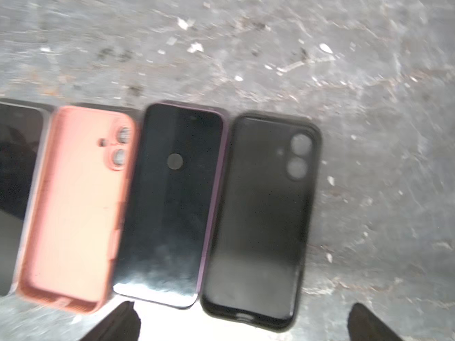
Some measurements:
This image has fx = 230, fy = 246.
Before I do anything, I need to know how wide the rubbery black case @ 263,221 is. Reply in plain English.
The width across the rubbery black case @ 263,221 works out to 73 mm.
